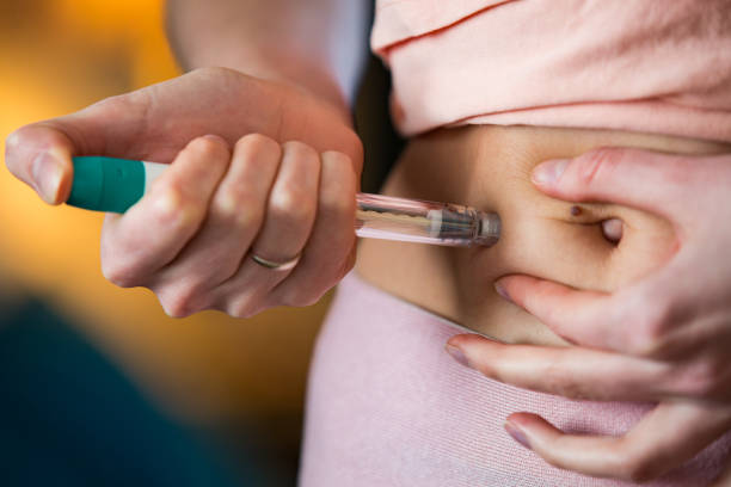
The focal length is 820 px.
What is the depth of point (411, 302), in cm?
40.0
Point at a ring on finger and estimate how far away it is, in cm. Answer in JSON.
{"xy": [275, 263], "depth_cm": 30.6}
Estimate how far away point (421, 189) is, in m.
0.410
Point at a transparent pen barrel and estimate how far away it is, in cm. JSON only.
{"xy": [422, 221], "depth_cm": 33.9}
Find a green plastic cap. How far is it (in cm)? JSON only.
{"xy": [106, 184], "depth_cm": 27.5}
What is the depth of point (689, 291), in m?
0.279
